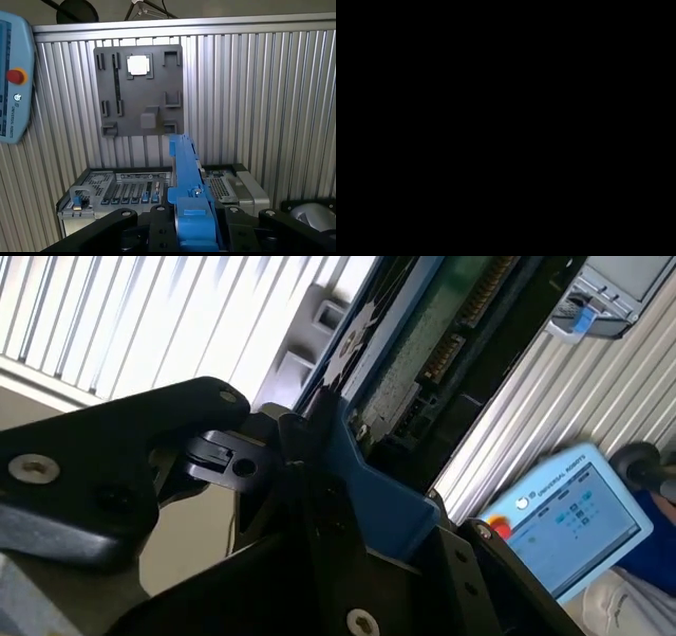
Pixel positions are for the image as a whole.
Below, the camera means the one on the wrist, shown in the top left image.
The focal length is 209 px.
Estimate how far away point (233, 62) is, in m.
0.504
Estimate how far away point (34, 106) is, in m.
0.506
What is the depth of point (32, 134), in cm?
52.1
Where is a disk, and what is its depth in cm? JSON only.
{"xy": [187, 168], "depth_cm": 17.2}
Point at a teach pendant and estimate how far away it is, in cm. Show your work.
Position in the image: (13, 78)
Edge pixels: (17, 15), (17, 143)
Size in pixels = 143 − 15 = 128 px
Physical size ≈ 28.3 cm
Depth = focal length × physical size / size in pixels = 209 × 28.3 / 128 = 46.2 cm
